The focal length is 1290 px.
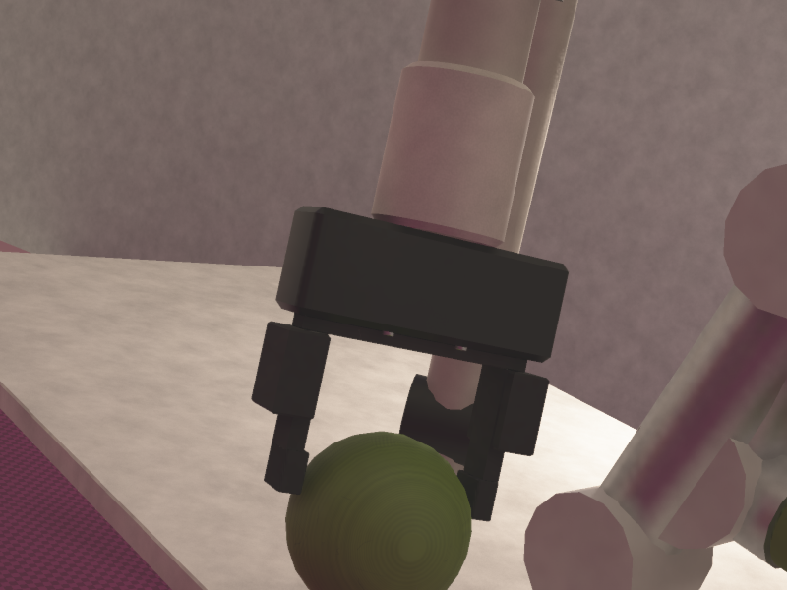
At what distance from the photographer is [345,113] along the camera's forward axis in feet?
14.658

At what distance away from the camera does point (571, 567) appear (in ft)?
3.009

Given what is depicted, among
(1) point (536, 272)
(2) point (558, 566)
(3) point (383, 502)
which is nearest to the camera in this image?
(3) point (383, 502)

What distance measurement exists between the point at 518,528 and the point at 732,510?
500 millimetres

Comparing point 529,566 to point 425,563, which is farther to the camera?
point 529,566

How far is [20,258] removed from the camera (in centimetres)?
199.9

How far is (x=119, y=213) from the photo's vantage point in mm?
5087

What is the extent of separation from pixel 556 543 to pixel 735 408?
0.167 m

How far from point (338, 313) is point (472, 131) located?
0.298ft

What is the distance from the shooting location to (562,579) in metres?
0.923

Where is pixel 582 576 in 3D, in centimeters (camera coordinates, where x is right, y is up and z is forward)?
(13.3, -19.8, 91.0)

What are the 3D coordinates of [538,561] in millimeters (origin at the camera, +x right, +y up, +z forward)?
(105, -194, 938)

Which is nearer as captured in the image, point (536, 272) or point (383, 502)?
point (383, 502)

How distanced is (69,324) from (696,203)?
249.6 cm

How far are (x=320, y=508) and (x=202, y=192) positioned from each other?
14.469ft

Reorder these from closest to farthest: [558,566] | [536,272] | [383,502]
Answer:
[383,502] → [536,272] → [558,566]

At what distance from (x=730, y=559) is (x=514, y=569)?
0.287 metres

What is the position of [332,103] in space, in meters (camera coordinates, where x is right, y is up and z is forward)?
(-0.210, 0.664, 4.494)

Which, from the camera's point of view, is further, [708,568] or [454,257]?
[708,568]

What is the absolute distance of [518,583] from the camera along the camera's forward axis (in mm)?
1205

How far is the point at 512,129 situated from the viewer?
20.87 inches

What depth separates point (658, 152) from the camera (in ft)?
12.670

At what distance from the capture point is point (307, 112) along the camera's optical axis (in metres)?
4.557
